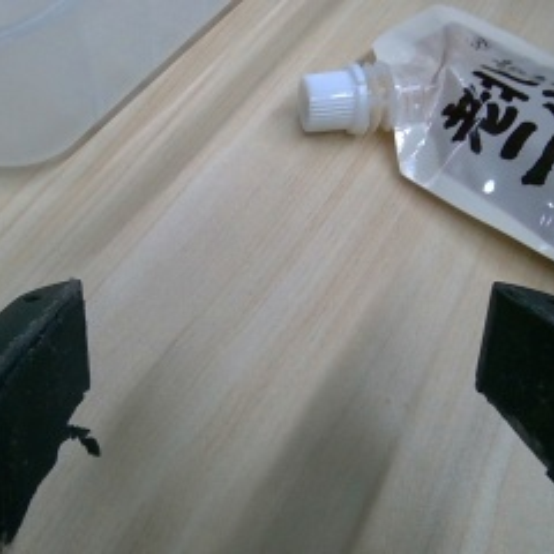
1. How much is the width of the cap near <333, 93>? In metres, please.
roughly 0.020 metres
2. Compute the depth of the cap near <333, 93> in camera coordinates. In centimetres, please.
roughly 14.9 centimetres
